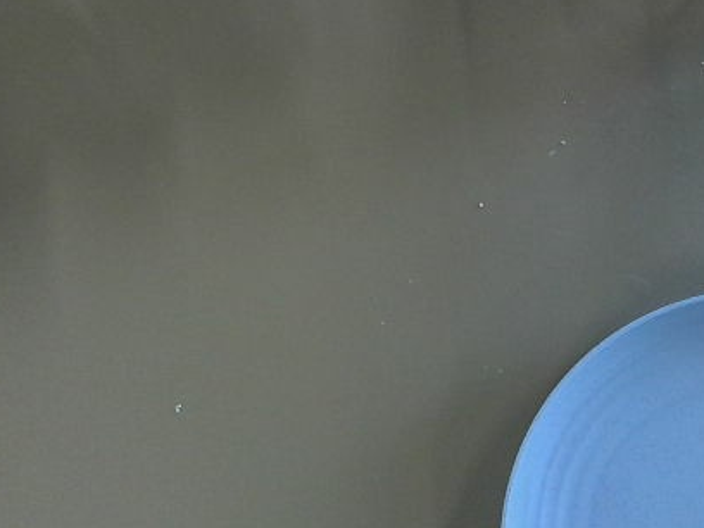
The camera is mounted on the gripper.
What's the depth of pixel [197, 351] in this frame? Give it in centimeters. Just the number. 38.1
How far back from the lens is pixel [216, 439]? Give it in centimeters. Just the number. 37.6
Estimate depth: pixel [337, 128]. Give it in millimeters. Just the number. 390
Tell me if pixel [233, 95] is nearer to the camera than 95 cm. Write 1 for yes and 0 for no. 1
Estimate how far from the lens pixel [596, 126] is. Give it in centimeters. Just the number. 38.7
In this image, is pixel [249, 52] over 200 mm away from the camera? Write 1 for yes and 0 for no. 1
